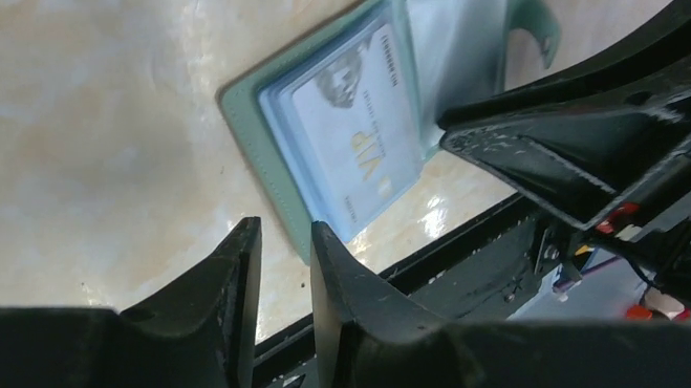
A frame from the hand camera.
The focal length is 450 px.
[request] Sideways, where's the pale printed credit card at pixel (350, 101) compared to the fingertips? Measure in cm. Roughly is fine.
[reply] The lateral shift required before the jaws line up with the pale printed credit card at pixel (350, 101) is 3 centimetres right.
[request] Quick one: fingertip distance to the card holder at pixel (452, 11)? Measure in cm. Roughly is fine.
[reply] The card holder at pixel (452, 11) lies roughly 13 centimetres from the fingertips.
[request] What's the approach-axis offset to the pale printed credit card at pixel (350, 101) from the fingertips? Measure in cm. Roughly is fine.
[reply] The fingertips would draw even with the pale printed credit card at pixel (350, 101) after a forward move of 6 centimetres.
